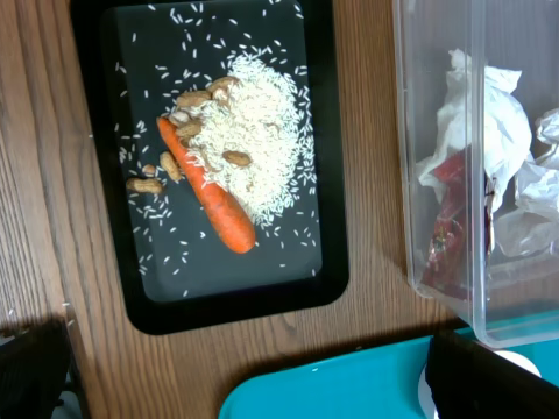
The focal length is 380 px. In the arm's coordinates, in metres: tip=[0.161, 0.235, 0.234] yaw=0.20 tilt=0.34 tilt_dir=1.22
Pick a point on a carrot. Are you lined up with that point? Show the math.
Carrot: pixel (207, 198)
Spot straight below the gripper: (198, 205)
Gap right in the image ≈ 0.007 m
Gap up in the image ≈ 0.009 m
Image right, in the arm's axes = (cos(yaw), sin(yaw)) = (cos(0.20), sin(0.20)) = (0.980, 0.199)
Image up, in the arm's axes = (-sin(yaw), cos(yaw)) = (-0.199, 0.980)
Move = gap right * image right + gap up * image up = 0.007 * (0.980, 0.199) + 0.009 * (-0.199, 0.980) = (0.005, 0.010) m
Goal = tip + move = (0.161, 0.235) + (0.005, 0.010) = (0.166, 0.245) m
Length of the move = sqrt(0.005^2 + 0.010^2) = 0.011 m
Lined up (within 0.02 m)? 0.011 < 0.02, so yes
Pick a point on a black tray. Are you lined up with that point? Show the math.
Black tray: pixel (332, 175)
Spot straight below the gripper: (198, 205)
Gap right in the image ≈ 0.120 m
Gap up in the image ≈ 0.025 m
Image right, in the arm's axes = (cos(yaw), sin(yaw)) = (cos(0.20), sin(0.20)) = (0.980, 0.199)
Image up, in the arm's axes = (-sin(yaw), cos(yaw)) = (-0.199, 0.980)
Move = gap right * image right + gap up * image up = 0.120 * (0.980, 0.199) + 0.025 * (-0.199, 0.980) = (0.113, 0.048) m
Goal = tip + move = (0.161, 0.235) + (0.113, 0.048) = (0.274, 0.283) m
Length of the move = sqrt(0.113^2 + 0.048^2) = 0.123 m
Lined up (within 0.02 m)? 0.123 >= 0.02, so no
